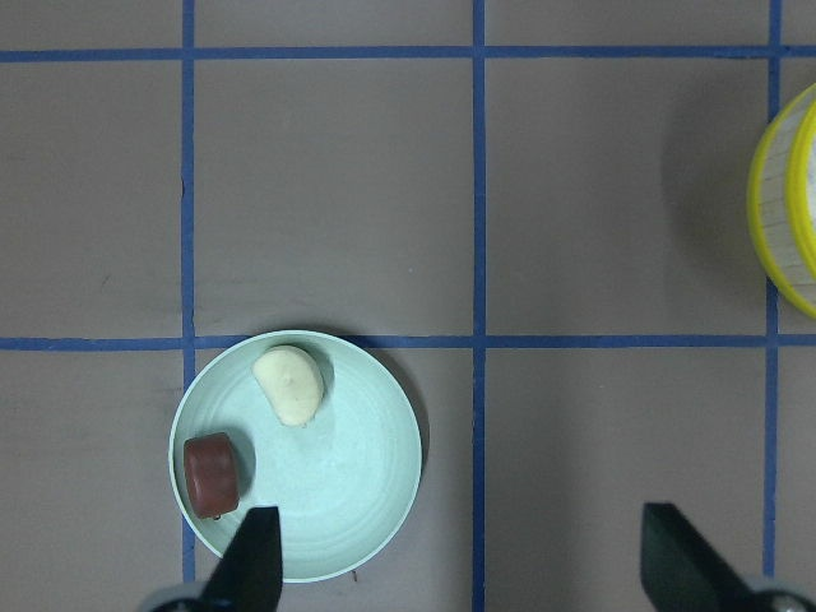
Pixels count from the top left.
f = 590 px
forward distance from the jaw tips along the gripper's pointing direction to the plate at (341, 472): 31.7 centimetres
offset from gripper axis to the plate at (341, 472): 7.1 centimetres to the left, 11.2 centimetres down
